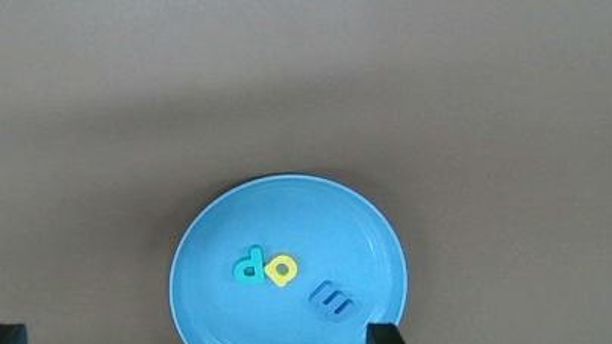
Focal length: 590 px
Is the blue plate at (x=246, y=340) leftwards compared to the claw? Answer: Nope.
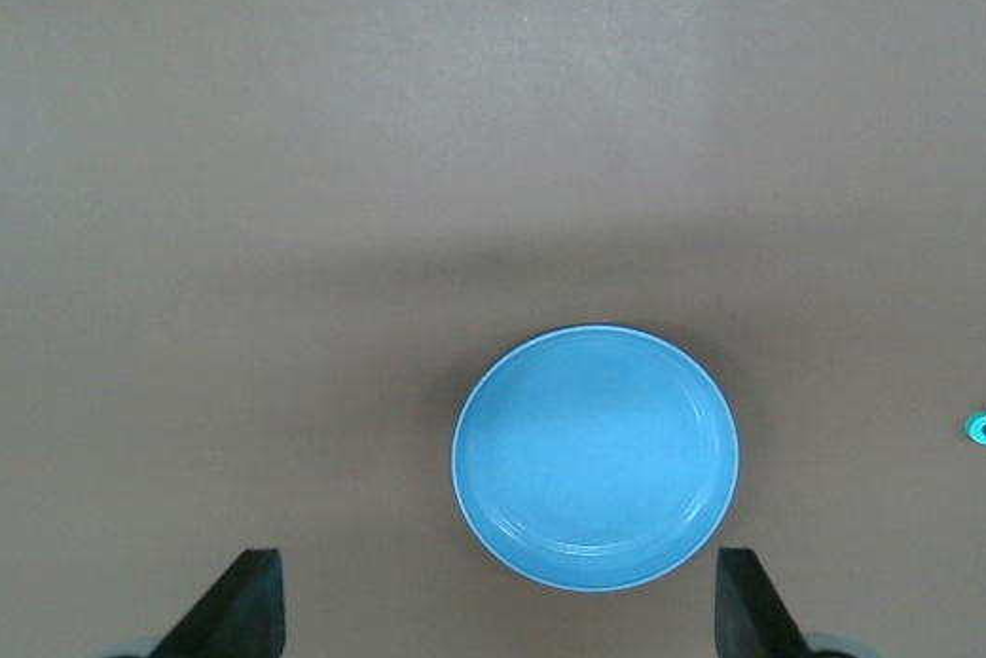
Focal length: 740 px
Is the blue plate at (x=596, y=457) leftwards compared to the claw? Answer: Nope.
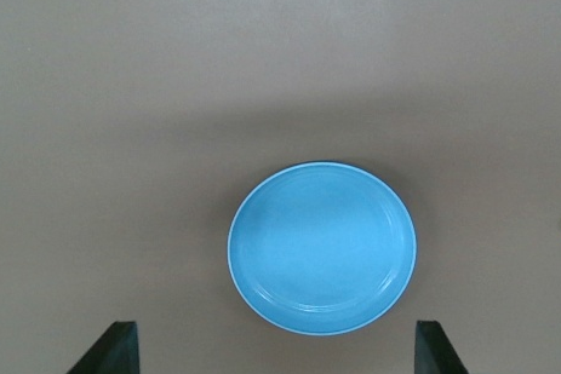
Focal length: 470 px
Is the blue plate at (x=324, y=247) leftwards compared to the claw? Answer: Nope.
